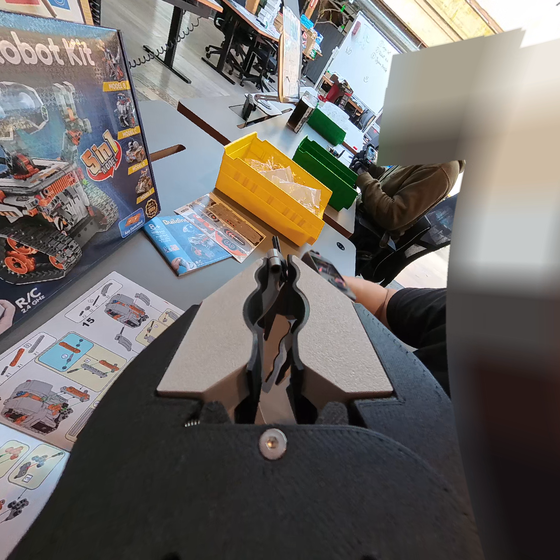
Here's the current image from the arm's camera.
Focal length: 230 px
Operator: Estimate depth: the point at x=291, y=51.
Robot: 1.11 metres
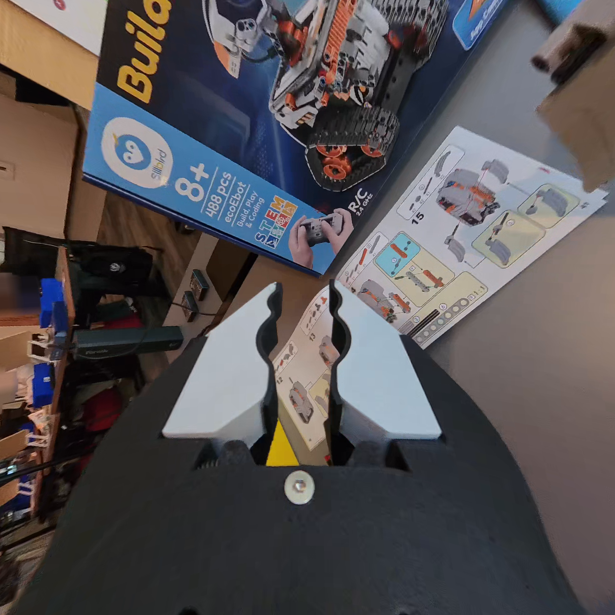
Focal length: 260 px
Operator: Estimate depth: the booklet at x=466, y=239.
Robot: 0.22 metres
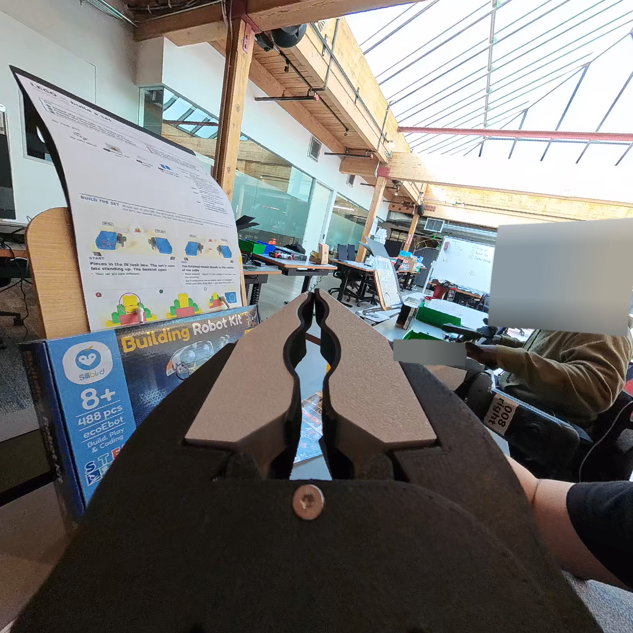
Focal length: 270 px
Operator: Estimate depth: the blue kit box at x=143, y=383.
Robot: 0.33 metres
